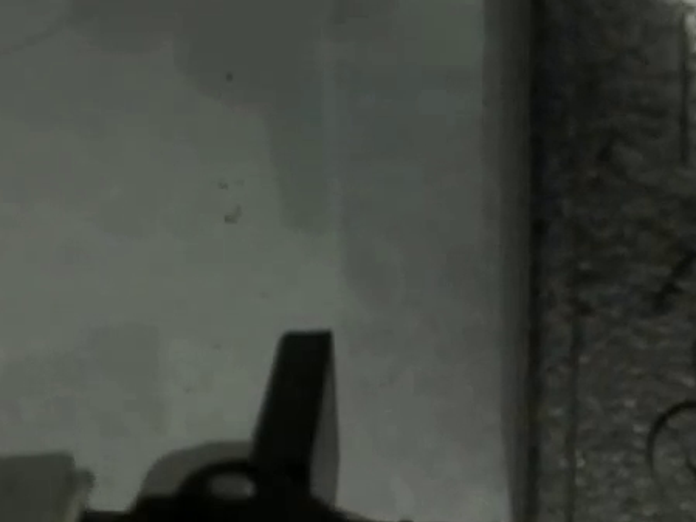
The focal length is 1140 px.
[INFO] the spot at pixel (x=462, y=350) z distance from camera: 18.8 cm
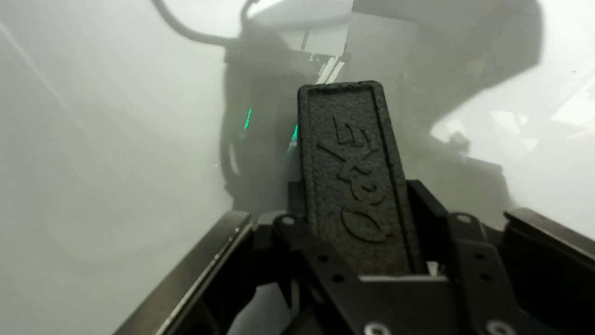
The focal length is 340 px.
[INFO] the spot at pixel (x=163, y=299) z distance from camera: 8.4 cm
